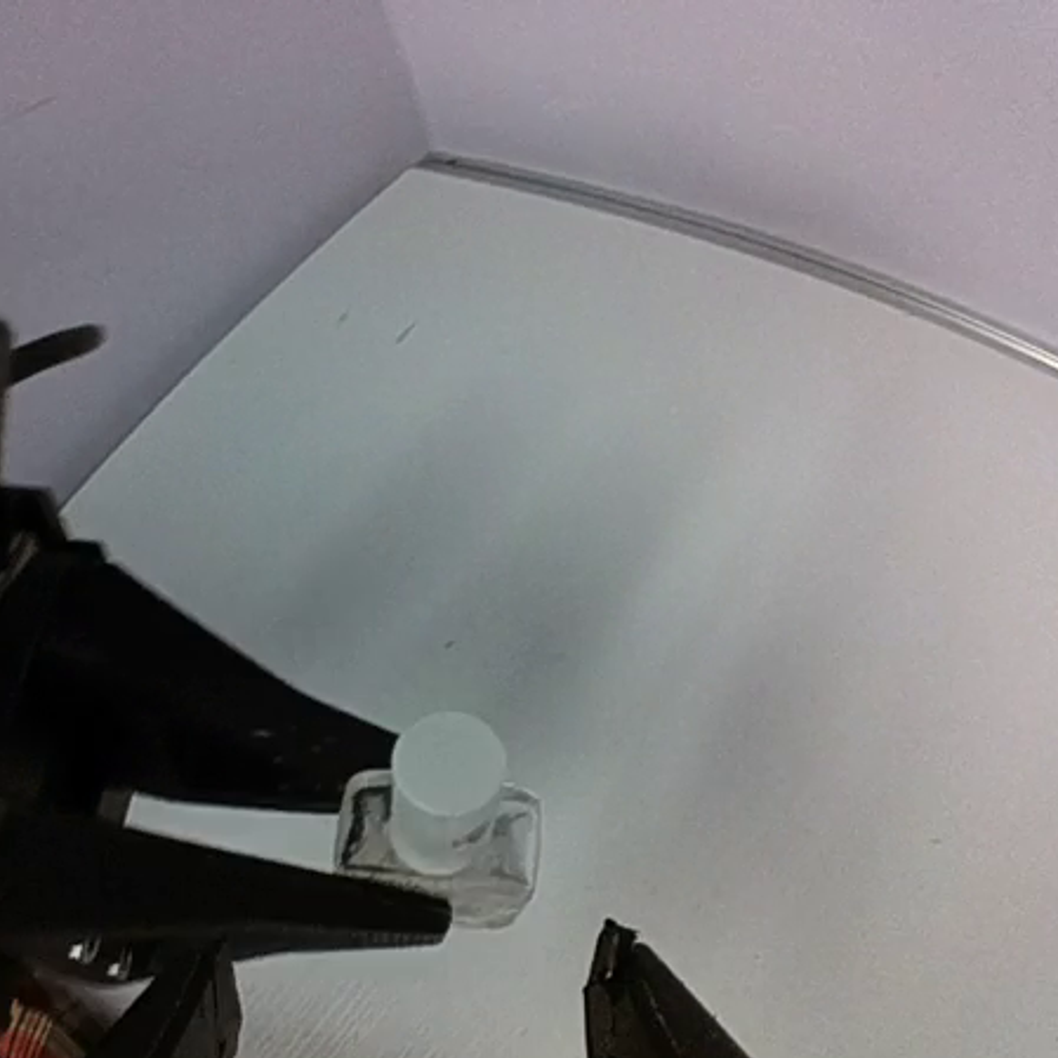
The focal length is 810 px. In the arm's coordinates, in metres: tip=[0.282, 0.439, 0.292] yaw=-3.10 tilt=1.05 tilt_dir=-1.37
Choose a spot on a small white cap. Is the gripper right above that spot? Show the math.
Small white cap: pixel (446, 755)
Where the gripper would land: (593, 1008)
Gap right in the picture ~ 0.002 m
Gap up in the picture ~ 0.029 m
Picture right, in the arm's axes = (cos(yaw), sin(yaw)) = (cos(-3.10), sin(-3.10)) = (-0.999, -0.042)
Picture up, in the arm's axes = (-sin(yaw), cos(yaw)) = (0.042, -0.999)
Move = gap right * picture right + gap up * picture up = 0.002 * (-0.999, -0.042) + 0.029 * (0.042, -0.999) = (-0.001, -0.029) m
Goal = tip + move = (0.282, 0.439) + (-0.001, -0.029) = (0.281, 0.410) m
Distance to move = sqrt((-0.001)**2 + (-0.029)**2) = 0.029 m
Lined up (within 0.02 m)? 0.029 >= 0.02, so no
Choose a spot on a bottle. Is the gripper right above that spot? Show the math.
Bottle: pixel (441, 825)
Where the gripper would land: (593, 1008)
Gap right in the picture ~ 0.000 m
Gap up in the picture ~ 0.021 m
Picture right, in the arm's axes = (cos(yaw), sin(yaw)) = (cos(-3.10), sin(-3.10)) = (-0.999, -0.042)
Picture up, in the arm's axes = (-sin(yaw), cos(yaw)) = (0.042, -0.999)
Move = gap right * picture right + gap up * picture up = 0.000 * (-0.999, -0.042) + 0.021 * (0.042, -0.999) = (0.001, -0.021) m
Goal = tip + move = (0.282, 0.439) + (0.001, -0.021) = (0.283, 0.418) m
Distance to move = sqrt(0.001**2 + (-0.021)**2) = 0.021 m
Lined up (within 0.02 m)? 0.021 >= 0.02, so no
